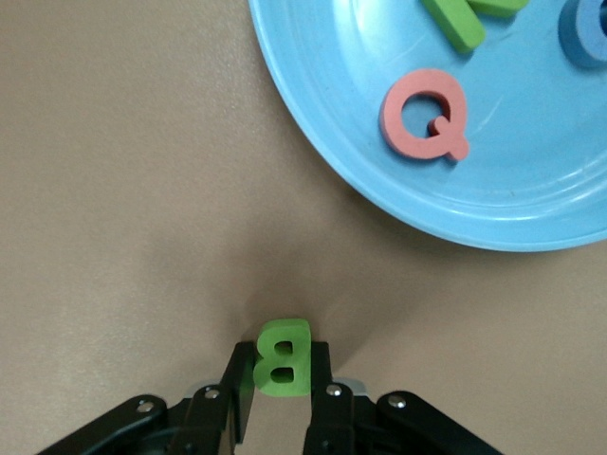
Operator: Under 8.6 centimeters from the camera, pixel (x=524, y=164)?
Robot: No
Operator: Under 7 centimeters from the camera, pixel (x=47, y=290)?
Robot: No
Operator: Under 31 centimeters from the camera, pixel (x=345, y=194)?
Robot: Yes
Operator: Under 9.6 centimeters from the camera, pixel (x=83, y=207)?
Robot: No
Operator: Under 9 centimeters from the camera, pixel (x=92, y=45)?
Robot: No
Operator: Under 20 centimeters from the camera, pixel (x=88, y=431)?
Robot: Yes
